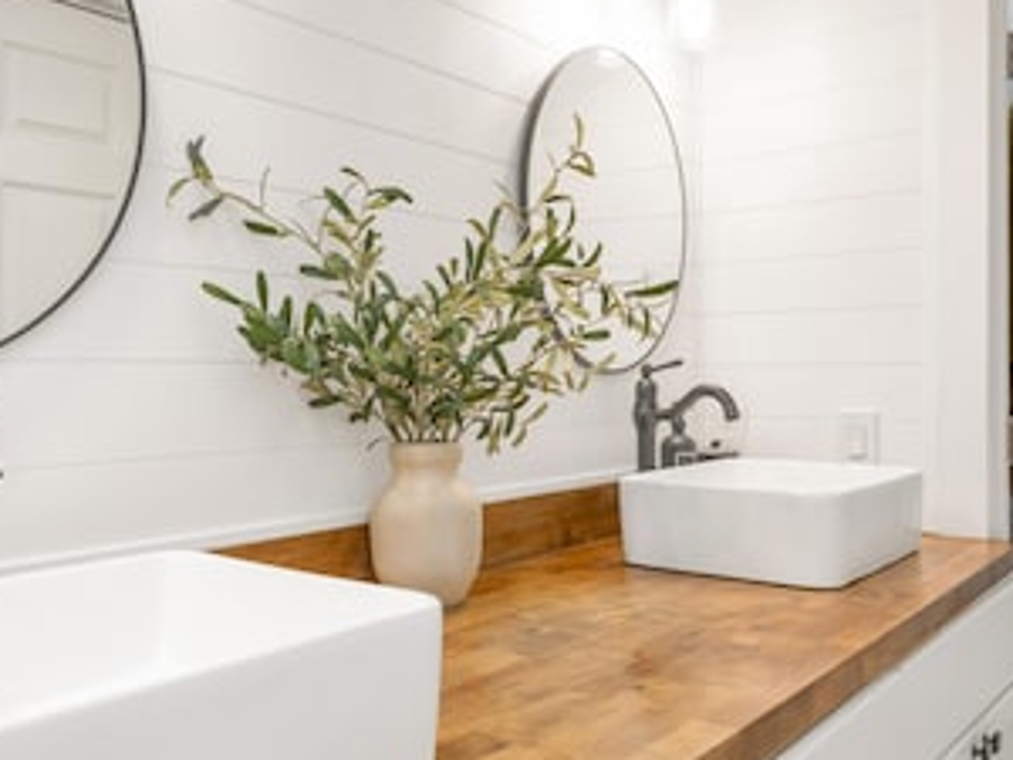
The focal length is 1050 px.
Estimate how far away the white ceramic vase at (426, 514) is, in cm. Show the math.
Edge pixels: (447, 442), (447, 607)
Actual size ≈ 20.1 cm
Size in the image = 607 - 442 = 165 px
Depth = focal length · actual size / size in the image = 1050 · 20.1 / 165 = 127.9 cm
